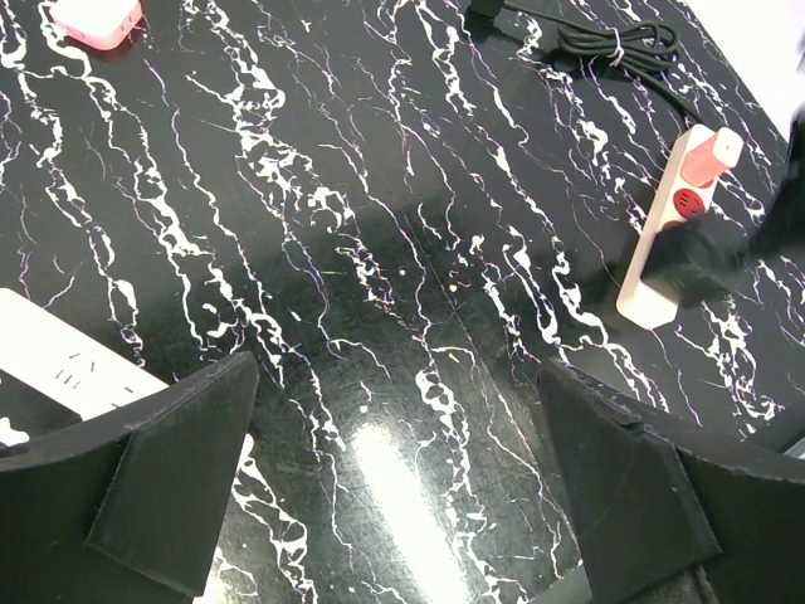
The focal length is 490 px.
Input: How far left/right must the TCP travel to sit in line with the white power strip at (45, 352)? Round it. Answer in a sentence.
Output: Measured sideways from the fingers, the position of the white power strip at (45, 352) is 9 inches to the left.
